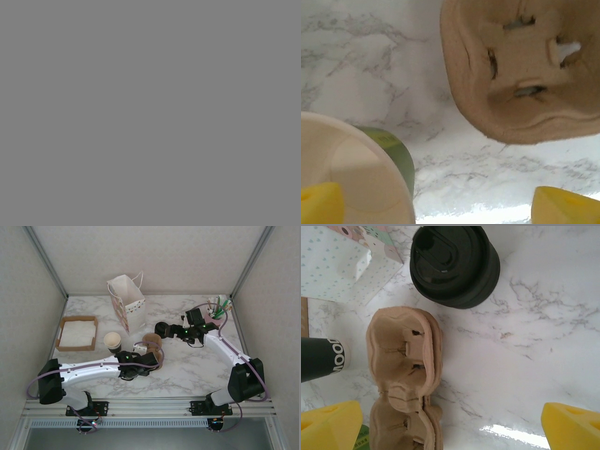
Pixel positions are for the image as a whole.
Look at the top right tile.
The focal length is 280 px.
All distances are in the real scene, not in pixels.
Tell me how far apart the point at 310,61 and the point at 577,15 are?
188mm

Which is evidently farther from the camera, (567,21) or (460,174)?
(460,174)

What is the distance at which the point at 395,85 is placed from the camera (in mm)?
208

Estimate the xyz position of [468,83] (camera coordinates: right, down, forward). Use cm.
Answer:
(1.0, -1.6, 15.5)

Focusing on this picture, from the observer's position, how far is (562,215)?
75mm

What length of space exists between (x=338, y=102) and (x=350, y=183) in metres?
0.061

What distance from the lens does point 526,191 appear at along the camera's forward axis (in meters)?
0.209

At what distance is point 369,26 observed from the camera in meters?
0.207

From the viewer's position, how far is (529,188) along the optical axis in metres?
0.209

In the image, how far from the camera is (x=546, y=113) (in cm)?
15.7

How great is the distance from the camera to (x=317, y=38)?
20.7 cm

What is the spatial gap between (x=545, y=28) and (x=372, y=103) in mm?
134

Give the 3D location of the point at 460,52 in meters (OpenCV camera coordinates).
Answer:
(0.005, -0.032, 0.153)

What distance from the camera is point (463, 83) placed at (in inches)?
6.02

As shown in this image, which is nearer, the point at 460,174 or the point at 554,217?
the point at 554,217

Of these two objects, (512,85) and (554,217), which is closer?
(554,217)

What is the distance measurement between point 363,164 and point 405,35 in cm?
10.1

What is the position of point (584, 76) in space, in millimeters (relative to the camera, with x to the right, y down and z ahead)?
(83, -22, 179)

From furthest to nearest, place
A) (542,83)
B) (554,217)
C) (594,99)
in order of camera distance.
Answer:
(542,83), (594,99), (554,217)

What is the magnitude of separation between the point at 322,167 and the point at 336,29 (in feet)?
0.336

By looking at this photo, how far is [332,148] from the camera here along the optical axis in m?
0.203

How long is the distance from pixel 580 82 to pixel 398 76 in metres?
0.123

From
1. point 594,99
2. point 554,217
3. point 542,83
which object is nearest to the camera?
point 554,217
